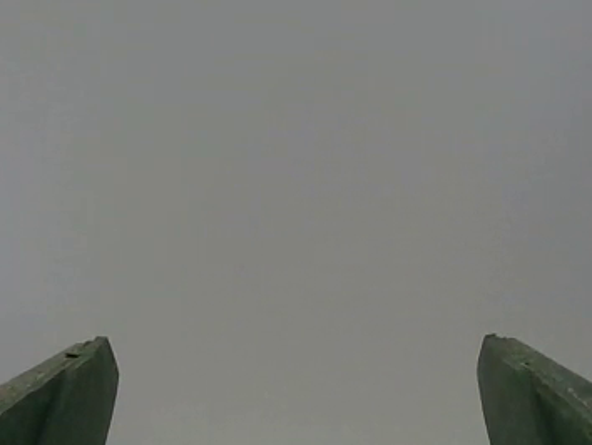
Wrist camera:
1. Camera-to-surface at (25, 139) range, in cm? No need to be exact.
89 centimetres
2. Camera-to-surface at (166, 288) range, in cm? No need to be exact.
88 centimetres
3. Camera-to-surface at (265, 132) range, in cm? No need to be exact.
79 centimetres
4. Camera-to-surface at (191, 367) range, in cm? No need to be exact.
90 centimetres
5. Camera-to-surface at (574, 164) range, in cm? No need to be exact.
71 centimetres
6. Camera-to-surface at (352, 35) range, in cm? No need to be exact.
74 centimetres
